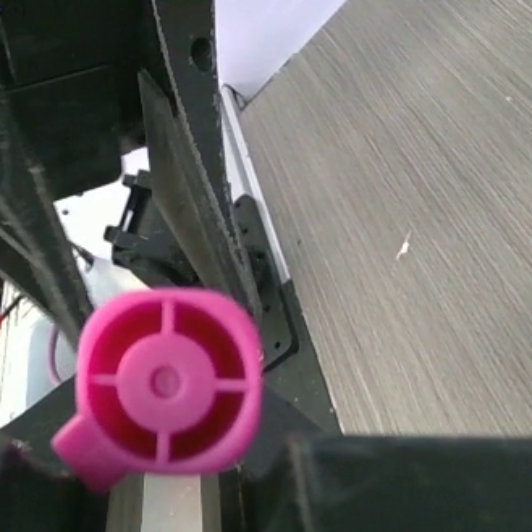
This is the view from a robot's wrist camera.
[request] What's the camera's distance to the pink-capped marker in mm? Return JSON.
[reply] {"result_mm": 63}
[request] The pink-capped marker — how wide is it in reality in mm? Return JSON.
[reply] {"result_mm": 18}
